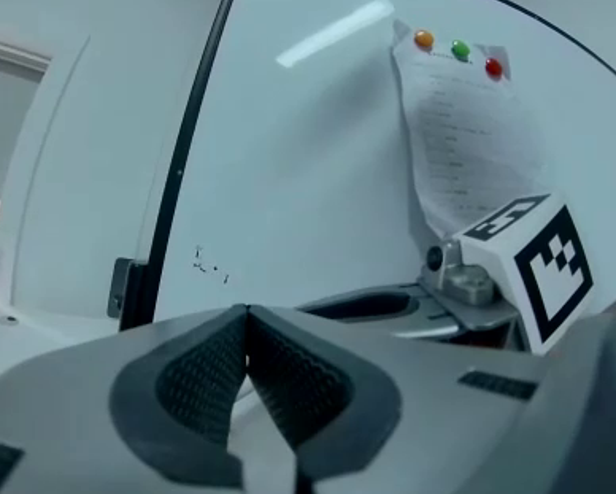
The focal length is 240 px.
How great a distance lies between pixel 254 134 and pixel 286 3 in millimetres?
225

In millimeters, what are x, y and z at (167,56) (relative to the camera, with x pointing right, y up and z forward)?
(-597, 844, 720)

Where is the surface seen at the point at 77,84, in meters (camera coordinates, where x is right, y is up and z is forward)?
(-0.849, 0.577, 0.486)

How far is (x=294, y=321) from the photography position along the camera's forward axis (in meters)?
0.10

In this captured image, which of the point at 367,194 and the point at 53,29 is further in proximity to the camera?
the point at 53,29

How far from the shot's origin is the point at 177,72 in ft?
2.54

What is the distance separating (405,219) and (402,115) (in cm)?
12.0

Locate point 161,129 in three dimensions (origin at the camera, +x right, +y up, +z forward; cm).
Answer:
(-60.3, 47.8, 78.6)

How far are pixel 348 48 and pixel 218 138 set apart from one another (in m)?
0.21

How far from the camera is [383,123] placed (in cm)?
25.4

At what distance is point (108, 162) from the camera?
25.96 inches

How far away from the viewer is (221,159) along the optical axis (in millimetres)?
241

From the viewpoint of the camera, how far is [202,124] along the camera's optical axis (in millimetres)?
237

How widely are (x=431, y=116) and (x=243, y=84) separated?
23.0cm

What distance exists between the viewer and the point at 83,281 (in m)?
0.67

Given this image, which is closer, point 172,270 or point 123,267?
point 172,270

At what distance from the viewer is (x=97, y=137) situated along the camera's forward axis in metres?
0.60

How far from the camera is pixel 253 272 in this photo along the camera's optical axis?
0.25 metres

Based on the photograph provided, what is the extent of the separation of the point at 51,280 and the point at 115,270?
260 millimetres

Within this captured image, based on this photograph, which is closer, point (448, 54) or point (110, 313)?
point (448, 54)

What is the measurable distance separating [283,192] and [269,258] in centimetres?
7.0
